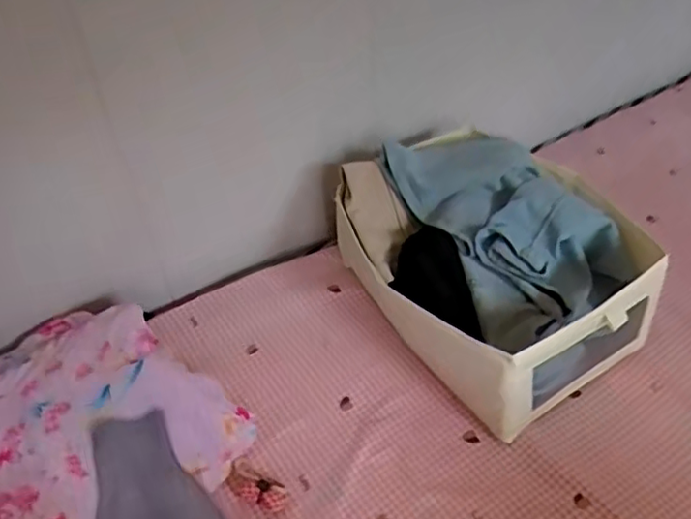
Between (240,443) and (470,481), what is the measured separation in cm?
28.0

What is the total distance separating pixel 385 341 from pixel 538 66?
0.569 meters

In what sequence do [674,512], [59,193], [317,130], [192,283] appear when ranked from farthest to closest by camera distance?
[192,283], [317,130], [674,512], [59,193]

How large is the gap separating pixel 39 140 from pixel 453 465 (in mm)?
613

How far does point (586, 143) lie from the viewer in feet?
4.196

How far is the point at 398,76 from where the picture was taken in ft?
3.037

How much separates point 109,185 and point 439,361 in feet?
1.562

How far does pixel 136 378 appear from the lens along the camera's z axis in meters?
0.748

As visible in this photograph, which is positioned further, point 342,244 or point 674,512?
point 342,244

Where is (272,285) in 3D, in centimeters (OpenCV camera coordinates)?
(-11.1, 3.9, 95.0)

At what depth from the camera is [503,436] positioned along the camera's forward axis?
78.1cm

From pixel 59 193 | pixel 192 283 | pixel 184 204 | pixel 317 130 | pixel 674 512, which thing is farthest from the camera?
pixel 192 283

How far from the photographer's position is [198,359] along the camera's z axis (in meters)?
0.856

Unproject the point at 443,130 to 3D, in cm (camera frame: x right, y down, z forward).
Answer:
(17.0, -22.3, 108.7)

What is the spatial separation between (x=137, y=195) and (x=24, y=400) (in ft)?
1.319

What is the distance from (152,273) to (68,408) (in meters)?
0.273

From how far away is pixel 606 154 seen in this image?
48.08 inches

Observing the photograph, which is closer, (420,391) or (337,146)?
(420,391)

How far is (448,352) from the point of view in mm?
777

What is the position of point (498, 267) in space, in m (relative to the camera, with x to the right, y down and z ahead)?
(0.202, 0.011, 0.827)

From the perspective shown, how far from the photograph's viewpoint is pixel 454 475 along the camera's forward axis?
0.758 metres

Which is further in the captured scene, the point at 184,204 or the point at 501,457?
the point at 501,457

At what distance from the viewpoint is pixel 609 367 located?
0.854m
